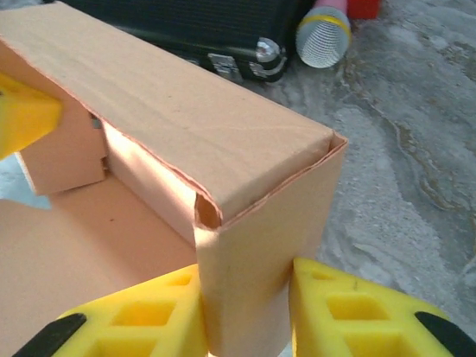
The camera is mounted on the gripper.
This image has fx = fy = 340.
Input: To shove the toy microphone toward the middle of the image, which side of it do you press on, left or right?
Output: right
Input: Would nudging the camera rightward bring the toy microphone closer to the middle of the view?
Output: yes
